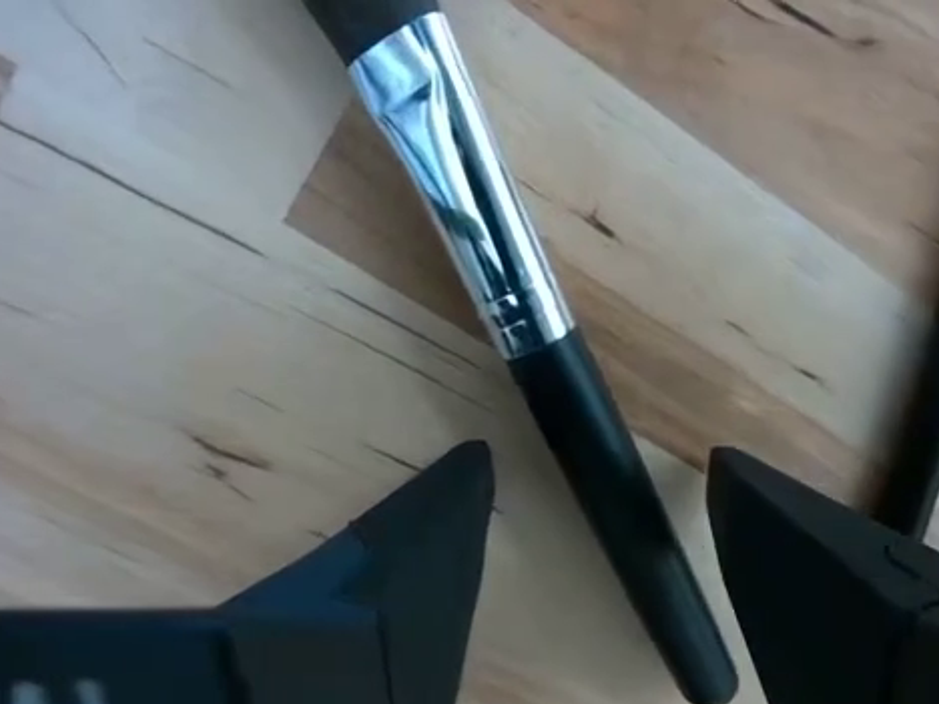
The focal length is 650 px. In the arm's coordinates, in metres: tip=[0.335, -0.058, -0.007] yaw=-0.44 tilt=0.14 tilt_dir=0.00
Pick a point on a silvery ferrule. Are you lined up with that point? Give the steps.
Silvery ferrule: pixel (466, 183)
Where the gripper would land: (608, 481)
Offset right in the image ≈ -0.022 m
Offset up in the image ≈ 0.049 m
Image right, in the arm's axes = (cos(yaw), sin(yaw)) = (cos(-0.44), sin(-0.44)) = (0.905, -0.426)
Image up, in the arm's axes = (-sin(yaw), cos(yaw)) = (0.426, 0.905)
Move = offset right × image right + offset up × image up = -0.022 × (0.905, -0.426) + 0.049 × (0.426, 0.905) = (0.001, 0.054) m
Goal = tip + move = (0.335, -0.058) + (0.001, 0.054) = (0.336, -0.004) m
Length of the move = √(0.001² + 0.054²) = 0.054 m
Lined up (within 0.02 m)? 0.054 ≥ 0.02, so no
